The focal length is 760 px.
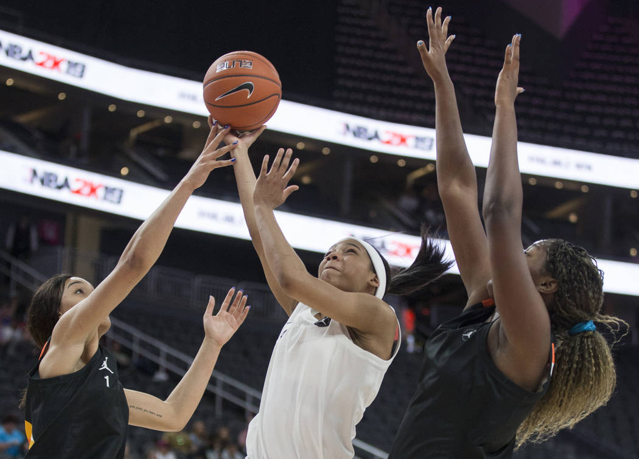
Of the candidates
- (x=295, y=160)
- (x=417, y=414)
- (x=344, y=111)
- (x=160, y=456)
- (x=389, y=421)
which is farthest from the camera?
(x=344, y=111)

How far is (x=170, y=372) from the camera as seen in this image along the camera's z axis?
14.0 metres

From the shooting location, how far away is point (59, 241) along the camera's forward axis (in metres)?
19.5

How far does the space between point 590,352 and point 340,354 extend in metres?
0.99

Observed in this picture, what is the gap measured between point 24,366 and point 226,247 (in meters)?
10.1

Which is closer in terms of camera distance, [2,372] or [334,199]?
[2,372]

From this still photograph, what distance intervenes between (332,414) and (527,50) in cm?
2262

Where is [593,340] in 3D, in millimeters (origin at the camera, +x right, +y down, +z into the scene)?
(871, 353, 2426)

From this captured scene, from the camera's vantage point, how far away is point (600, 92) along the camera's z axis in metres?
23.2

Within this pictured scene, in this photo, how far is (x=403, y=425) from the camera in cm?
247

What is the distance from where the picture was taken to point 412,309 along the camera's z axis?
2145 centimetres

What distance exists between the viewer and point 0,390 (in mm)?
10594

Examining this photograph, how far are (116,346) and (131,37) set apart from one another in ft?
36.6

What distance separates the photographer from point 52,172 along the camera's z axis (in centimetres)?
1656

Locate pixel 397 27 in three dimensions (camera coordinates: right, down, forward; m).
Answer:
(2.44, -6.31, 23.73)

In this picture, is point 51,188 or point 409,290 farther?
point 51,188

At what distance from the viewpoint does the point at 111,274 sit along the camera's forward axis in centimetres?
297

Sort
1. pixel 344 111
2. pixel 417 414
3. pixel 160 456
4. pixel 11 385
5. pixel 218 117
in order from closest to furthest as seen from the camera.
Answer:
1. pixel 417 414
2. pixel 218 117
3. pixel 160 456
4. pixel 11 385
5. pixel 344 111

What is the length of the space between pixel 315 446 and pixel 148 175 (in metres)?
17.4

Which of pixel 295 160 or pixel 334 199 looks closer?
pixel 295 160

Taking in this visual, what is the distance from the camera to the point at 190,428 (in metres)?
11.9

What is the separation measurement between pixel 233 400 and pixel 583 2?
1747 centimetres

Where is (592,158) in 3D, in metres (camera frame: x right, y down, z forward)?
(7.37, -1.91, 20.58)
